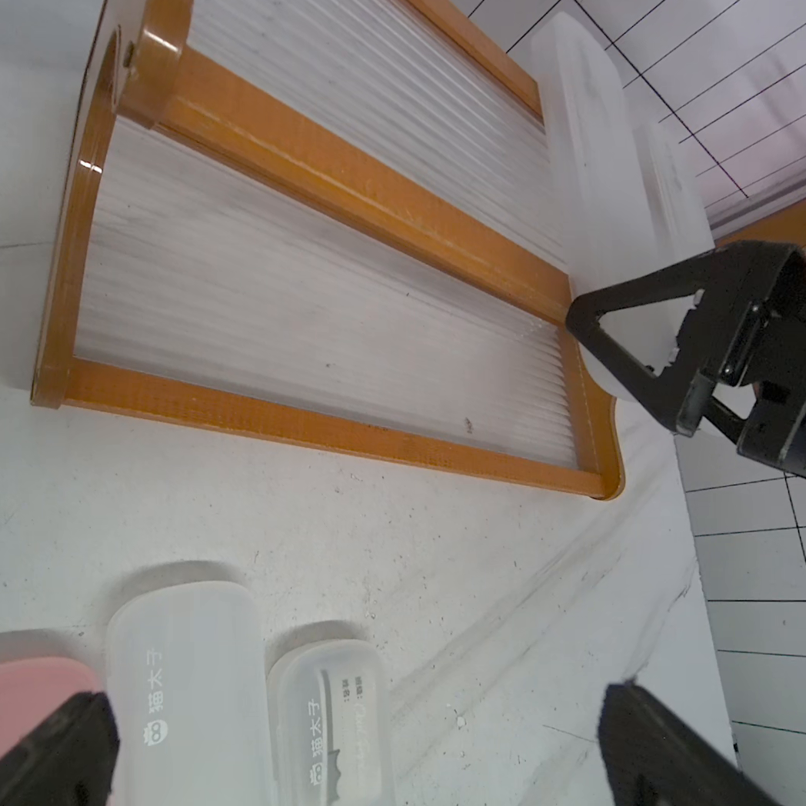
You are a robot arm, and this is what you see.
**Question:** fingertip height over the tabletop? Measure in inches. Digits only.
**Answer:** 7.5

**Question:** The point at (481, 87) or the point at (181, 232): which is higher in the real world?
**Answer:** point at (481, 87)

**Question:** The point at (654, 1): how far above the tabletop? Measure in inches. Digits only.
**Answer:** 6.8

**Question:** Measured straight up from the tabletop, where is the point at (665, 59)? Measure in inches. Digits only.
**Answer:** 6.1

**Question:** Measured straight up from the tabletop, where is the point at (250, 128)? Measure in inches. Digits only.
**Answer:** 6.1

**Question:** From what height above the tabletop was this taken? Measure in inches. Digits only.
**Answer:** 10.8

